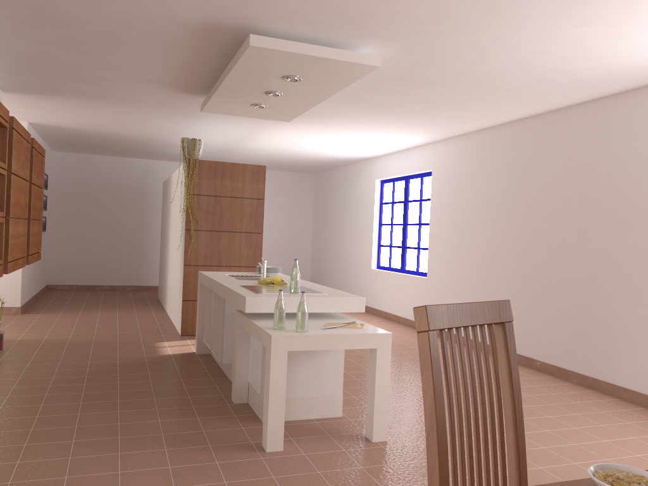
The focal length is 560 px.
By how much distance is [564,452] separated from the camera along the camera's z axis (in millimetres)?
3281

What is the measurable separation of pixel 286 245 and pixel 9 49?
25.4ft

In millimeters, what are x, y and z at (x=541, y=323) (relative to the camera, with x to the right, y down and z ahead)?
(2094, 777, 5405)

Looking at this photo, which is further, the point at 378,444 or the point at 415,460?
the point at 378,444

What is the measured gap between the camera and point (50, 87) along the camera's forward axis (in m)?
5.34

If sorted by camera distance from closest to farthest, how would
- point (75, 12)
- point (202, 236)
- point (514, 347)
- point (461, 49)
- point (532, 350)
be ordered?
point (514, 347) → point (75, 12) → point (461, 49) → point (532, 350) → point (202, 236)

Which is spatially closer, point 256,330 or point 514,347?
point 514,347

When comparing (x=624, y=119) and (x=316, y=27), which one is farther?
(x=624, y=119)

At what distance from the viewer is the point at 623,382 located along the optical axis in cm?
452

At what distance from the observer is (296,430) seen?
136 inches

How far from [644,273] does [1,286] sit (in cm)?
723

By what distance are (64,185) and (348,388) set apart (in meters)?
7.83

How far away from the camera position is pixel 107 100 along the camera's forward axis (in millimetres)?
5788

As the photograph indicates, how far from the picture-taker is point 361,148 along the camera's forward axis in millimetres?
8140

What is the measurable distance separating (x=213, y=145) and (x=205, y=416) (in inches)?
222

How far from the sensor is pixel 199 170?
250 inches

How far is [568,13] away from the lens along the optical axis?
3.12 metres

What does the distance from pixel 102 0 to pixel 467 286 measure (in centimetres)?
484

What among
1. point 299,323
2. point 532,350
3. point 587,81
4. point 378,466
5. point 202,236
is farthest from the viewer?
point 202,236

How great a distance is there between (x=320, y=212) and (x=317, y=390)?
25.8 ft

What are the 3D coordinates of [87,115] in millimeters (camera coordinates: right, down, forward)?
(-2796, -1508, 6638)

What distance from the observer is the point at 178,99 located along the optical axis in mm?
5616

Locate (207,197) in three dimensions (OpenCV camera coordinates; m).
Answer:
(-1.32, -0.52, 6.39)
